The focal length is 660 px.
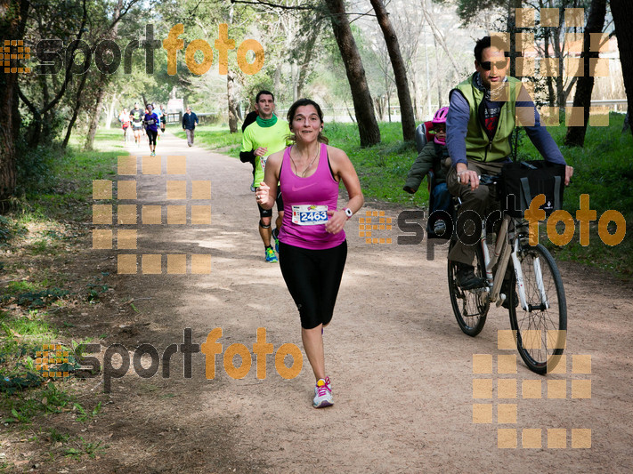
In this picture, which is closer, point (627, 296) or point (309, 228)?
point (309, 228)

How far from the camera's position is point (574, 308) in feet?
22.3

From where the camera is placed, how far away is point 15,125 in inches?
531

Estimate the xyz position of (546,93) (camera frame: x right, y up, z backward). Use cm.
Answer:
(616, 384, -1775)

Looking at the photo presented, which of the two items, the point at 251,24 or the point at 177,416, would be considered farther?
the point at 251,24

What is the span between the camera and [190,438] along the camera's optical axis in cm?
421

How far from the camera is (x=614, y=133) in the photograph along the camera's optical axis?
64.0ft

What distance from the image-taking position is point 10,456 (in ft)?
13.3

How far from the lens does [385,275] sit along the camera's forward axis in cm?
832

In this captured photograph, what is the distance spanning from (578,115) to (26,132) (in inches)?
553

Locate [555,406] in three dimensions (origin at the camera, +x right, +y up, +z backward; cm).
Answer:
(159, -113, -440)

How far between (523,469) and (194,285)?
522cm

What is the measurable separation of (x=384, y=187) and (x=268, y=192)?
37.7 ft

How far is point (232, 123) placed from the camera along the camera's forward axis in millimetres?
42537

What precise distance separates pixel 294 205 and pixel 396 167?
14002 mm

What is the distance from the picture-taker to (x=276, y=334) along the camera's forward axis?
6.19 meters

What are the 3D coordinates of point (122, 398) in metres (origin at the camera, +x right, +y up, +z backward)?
(-1.45, -1.21, -4.93)

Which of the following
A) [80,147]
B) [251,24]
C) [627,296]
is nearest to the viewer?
[627,296]

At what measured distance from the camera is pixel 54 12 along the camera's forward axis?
50.9 feet

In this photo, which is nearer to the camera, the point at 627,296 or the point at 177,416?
the point at 177,416

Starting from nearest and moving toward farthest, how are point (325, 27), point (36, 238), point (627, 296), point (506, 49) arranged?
1. point (506, 49)
2. point (627, 296)
3. point (36, 238)
4. point (325, 27)

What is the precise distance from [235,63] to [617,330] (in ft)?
135

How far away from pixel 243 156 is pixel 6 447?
17.5 feet
